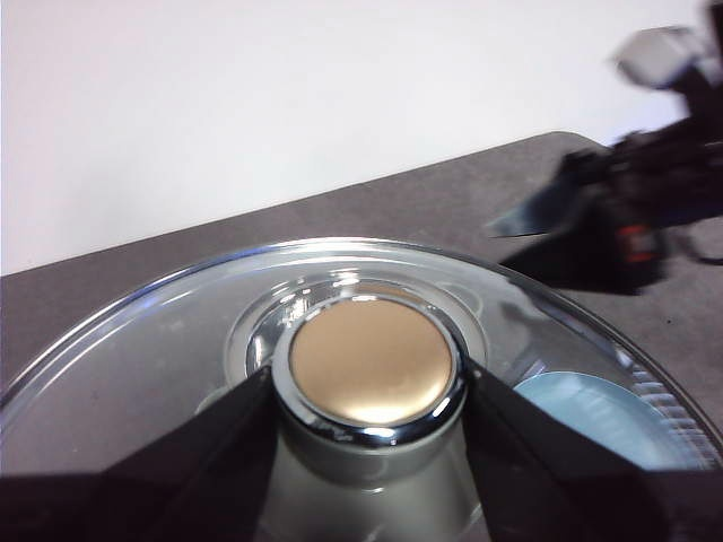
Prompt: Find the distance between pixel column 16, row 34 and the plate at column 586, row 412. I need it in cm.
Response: I get 73.1 centimetres.

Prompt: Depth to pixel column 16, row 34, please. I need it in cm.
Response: About 60.2 centimetres from the camera.

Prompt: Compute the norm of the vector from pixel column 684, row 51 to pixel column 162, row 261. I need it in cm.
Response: The distance is about 70.5 centimetres.

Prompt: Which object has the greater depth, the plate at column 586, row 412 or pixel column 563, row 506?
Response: It would be the plate at column 586, row 412.

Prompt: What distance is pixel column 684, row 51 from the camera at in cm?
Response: It's roughly 30.2 centimetres from the lens.

